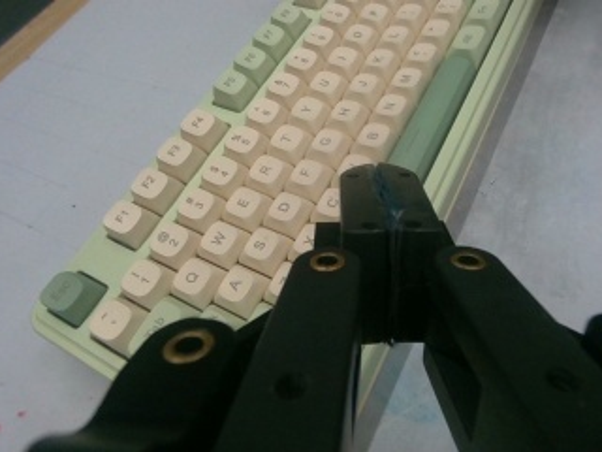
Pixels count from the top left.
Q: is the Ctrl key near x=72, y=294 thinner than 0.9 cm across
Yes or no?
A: No
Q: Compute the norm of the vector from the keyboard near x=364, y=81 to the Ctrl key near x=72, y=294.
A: That's roughly 15.9 cm.
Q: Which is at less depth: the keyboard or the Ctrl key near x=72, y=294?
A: The Ctrl key.
